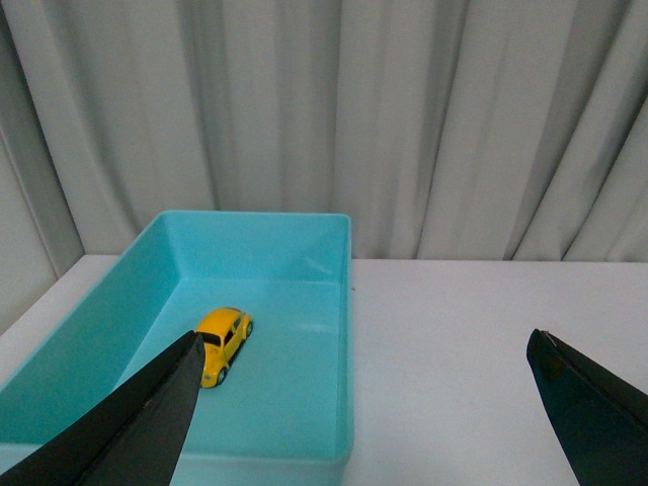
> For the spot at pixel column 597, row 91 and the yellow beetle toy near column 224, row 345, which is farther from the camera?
The spot at pixel column 597, row 91
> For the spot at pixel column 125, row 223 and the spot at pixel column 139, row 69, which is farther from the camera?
The spot at pixel column 125, row 223
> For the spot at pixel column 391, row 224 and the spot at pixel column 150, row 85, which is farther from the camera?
The spot at pixel column 391, row 224
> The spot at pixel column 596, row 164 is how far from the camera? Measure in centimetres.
~47.4 centimetres
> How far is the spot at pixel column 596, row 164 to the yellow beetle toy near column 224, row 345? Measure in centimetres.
~46.8 centimetres
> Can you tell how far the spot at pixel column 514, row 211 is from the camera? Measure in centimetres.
~50.8 centimetres
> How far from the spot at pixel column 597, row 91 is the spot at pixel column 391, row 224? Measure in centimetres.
~27.1 centimetres
